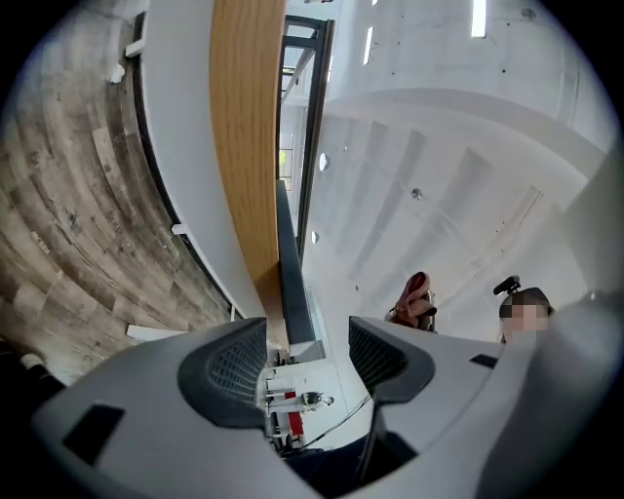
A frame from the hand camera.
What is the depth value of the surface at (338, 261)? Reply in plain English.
21.7 feet, roughly.
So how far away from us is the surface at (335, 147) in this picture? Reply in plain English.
It's about 19.7 feet away.
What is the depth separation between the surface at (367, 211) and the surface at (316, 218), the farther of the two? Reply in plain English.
I'd say 12.3 feet.
